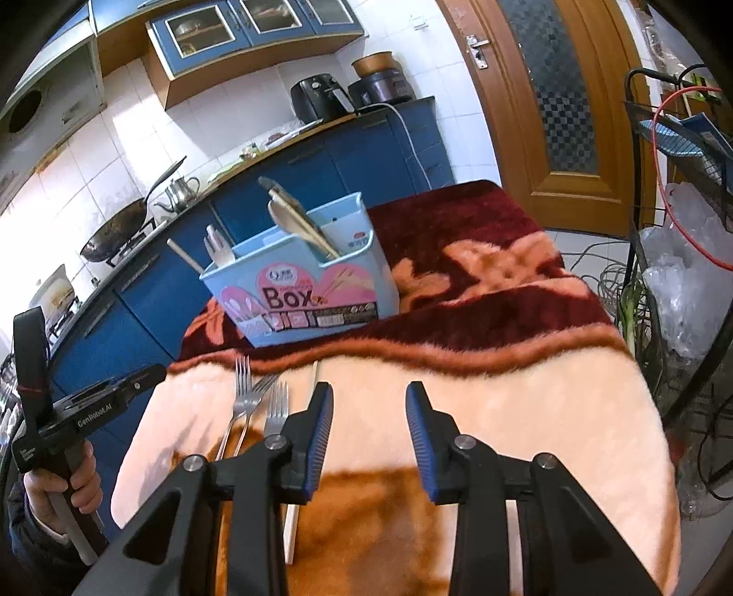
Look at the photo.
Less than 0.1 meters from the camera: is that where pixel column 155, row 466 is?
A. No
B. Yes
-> A
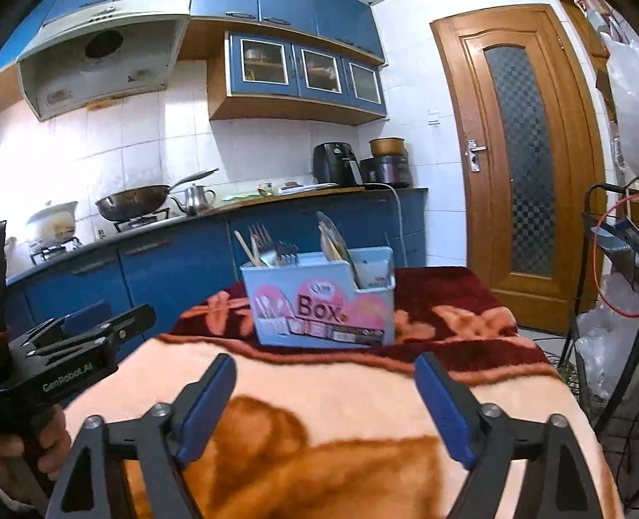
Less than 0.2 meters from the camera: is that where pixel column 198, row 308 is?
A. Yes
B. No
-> B
